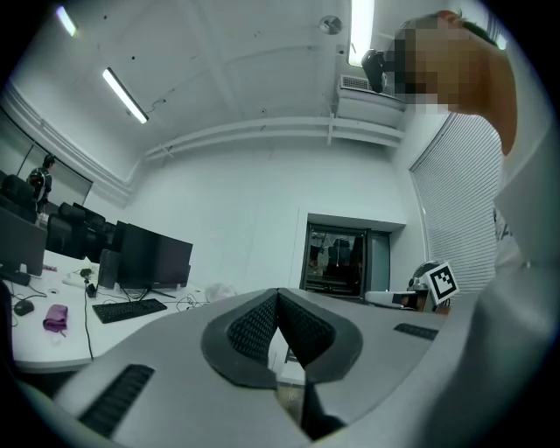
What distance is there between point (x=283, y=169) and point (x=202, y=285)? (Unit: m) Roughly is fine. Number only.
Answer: 1.8
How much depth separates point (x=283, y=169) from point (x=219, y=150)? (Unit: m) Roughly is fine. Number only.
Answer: 0.4
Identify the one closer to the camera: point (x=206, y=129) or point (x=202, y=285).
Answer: point (x=202, y=285)
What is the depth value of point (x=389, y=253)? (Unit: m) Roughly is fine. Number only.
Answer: 1.4
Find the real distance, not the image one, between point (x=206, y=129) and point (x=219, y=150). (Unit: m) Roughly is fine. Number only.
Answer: 0.5
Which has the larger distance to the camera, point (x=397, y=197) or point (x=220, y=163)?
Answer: point (x=220, y=163)
